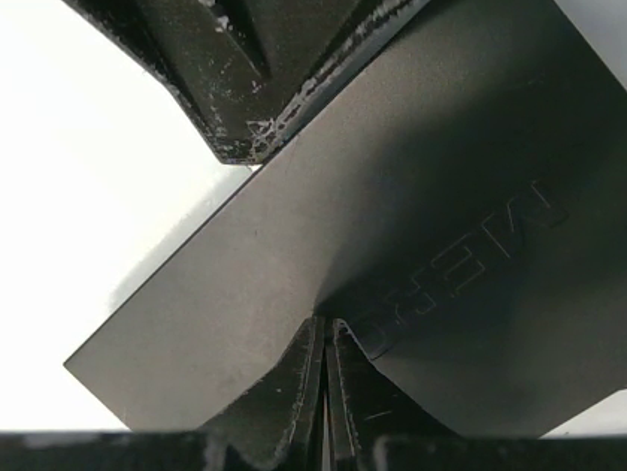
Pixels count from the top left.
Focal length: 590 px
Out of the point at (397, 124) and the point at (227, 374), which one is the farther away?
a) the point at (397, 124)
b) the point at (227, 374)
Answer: b
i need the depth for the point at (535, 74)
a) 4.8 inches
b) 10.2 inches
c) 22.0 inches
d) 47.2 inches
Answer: a
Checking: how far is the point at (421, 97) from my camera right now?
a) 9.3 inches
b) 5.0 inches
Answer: b
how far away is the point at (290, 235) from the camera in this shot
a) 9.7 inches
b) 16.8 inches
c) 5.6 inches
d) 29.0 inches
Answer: c
